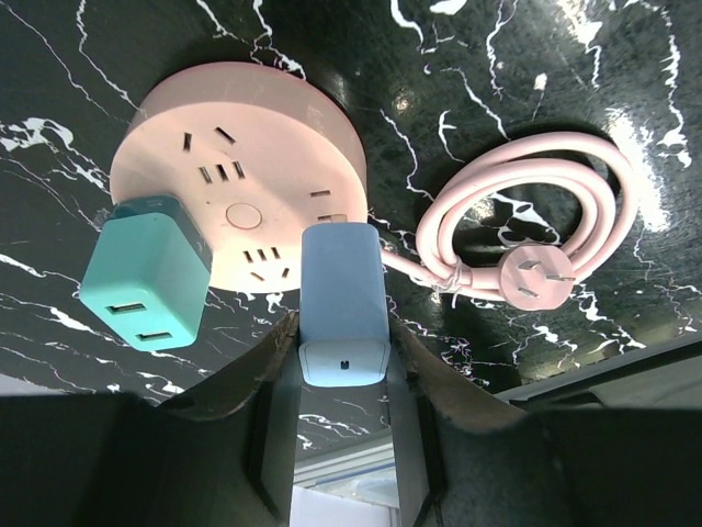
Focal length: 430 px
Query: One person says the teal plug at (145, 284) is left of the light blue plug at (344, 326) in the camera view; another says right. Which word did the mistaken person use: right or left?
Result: right
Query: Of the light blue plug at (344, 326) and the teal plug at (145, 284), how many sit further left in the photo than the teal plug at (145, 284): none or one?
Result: none
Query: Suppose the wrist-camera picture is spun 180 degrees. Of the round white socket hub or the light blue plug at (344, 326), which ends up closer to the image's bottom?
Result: the round white socket hub
